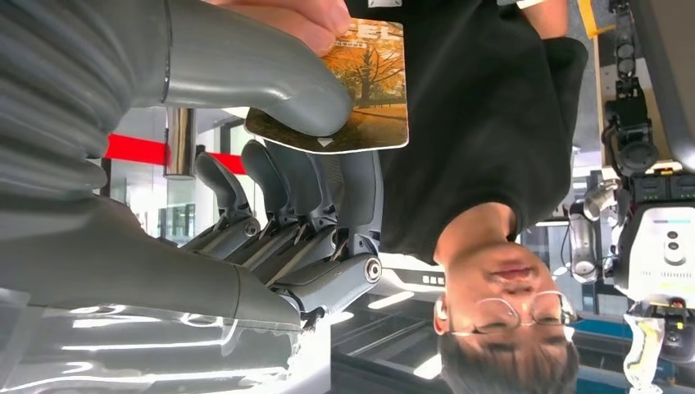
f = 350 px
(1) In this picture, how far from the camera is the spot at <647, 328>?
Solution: about 1.21 m
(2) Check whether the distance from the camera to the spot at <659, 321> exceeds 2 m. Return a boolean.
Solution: false
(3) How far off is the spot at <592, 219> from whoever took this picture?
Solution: about 1.34 m
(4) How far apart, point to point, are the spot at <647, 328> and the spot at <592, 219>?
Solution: about 0.41 m
